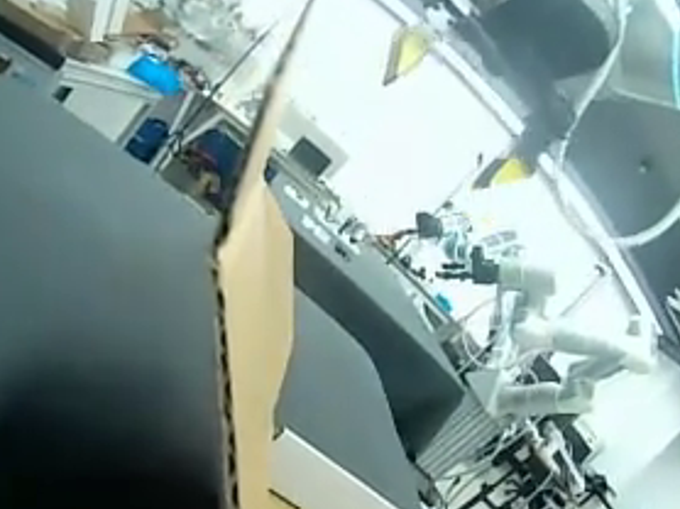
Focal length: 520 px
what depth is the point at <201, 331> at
around 39.8 cm

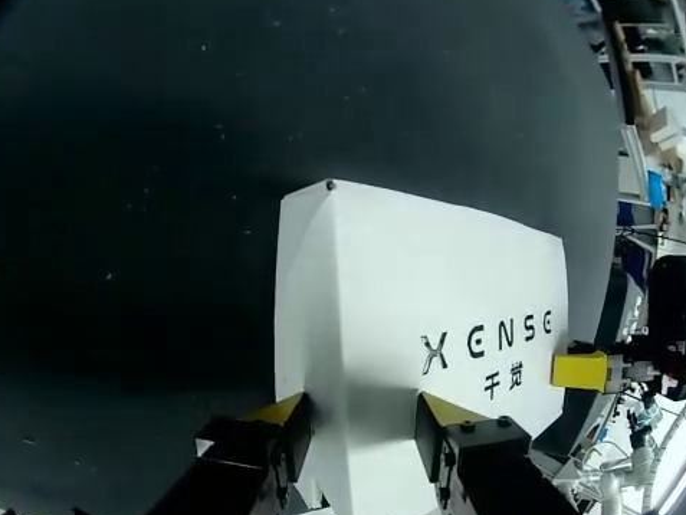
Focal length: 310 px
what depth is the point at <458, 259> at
around 12.7 cm

